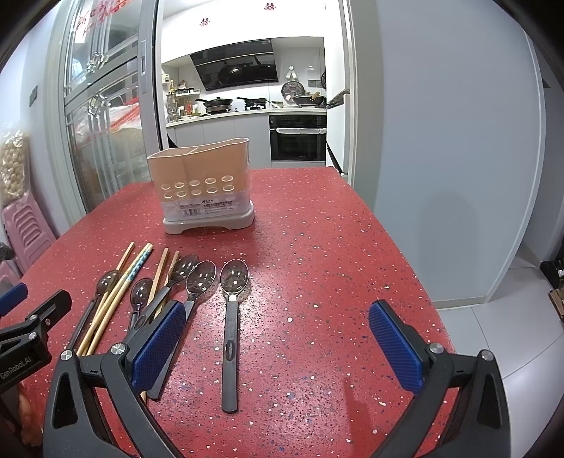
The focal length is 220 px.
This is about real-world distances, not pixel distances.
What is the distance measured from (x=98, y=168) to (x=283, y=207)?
928 mm

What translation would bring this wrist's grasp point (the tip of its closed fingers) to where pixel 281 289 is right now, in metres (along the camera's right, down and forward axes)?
(0.004, 0.015, 0.096)

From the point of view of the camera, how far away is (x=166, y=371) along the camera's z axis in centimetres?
14.2

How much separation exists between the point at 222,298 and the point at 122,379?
17.2 cm

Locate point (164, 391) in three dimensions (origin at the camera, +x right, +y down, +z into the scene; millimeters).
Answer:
(-90, 121, 125)

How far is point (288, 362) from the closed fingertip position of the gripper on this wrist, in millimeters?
66

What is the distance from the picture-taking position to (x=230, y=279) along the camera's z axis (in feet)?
0.740

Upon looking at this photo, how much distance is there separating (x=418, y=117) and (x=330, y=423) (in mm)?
628

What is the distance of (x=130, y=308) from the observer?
19.9 centimetres

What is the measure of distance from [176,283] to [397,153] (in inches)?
22.40

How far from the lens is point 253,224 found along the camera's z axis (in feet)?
1.141

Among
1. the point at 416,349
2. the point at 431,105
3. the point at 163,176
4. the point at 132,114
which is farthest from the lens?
the point at 132,114

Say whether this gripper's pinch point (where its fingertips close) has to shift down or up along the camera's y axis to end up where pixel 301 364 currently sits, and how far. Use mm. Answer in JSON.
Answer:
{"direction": "down", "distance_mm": 61}

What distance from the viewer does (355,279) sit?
0.231 metres

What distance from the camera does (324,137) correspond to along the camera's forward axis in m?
1.804

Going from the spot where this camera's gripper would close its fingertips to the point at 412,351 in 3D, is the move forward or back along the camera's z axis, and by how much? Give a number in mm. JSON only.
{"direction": "back", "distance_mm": 66}

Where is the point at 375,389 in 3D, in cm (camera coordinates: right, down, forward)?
(7.5, 11.3, 12.4)

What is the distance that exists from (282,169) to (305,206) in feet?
0.927

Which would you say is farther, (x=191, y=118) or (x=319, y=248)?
(x=191, y=118)

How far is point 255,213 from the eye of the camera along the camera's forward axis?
38.5 centimetres

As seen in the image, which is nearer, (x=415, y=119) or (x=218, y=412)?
(x=218, y=412)

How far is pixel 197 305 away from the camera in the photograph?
0.679ft

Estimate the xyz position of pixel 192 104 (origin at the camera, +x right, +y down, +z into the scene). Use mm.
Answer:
(-1019, -1667, 2130)

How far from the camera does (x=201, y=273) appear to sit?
0.233 meters

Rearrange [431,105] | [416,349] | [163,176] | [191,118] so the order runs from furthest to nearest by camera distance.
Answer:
[191,118] > [431,105] > [163,176] > [416,349]

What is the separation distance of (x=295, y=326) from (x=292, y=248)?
4.84 inches

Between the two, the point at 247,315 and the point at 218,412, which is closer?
the point at 218,412
